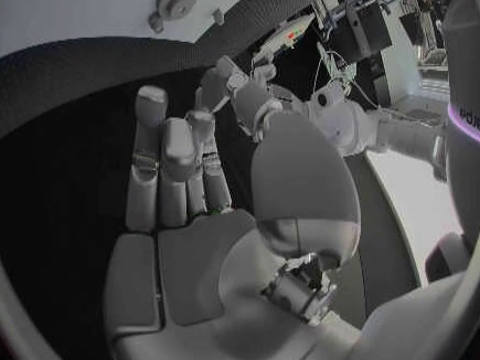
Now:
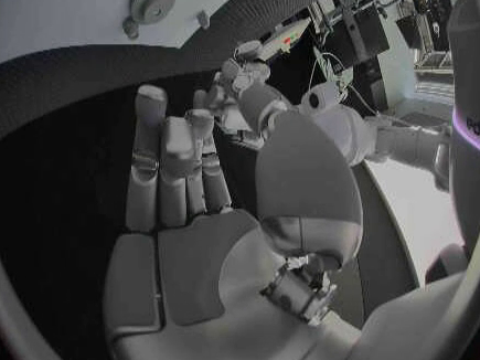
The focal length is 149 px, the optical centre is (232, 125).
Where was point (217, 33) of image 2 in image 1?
[228, 29]
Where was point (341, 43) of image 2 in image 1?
[344, 39]
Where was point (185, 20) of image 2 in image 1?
[203, 17]
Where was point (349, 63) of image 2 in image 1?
[352, 59]
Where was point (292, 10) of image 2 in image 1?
[297, 8]
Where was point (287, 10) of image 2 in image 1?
[292, 8]
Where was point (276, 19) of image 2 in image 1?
[282, 16]
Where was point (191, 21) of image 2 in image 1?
[208, 18]
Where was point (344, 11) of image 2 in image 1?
[348, 7]
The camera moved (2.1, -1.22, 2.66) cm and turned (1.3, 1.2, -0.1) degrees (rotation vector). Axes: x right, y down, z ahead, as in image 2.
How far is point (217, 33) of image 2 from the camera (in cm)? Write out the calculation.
In image 1: (228, 29)
Lens distortion: too large to triangulate
Depth by eye ≈ 38.2 cm
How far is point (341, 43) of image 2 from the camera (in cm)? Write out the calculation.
In image 1: (344, 39)
Lens distortion: too large to triangulate
Depth by eye ≈ 90.0 cm
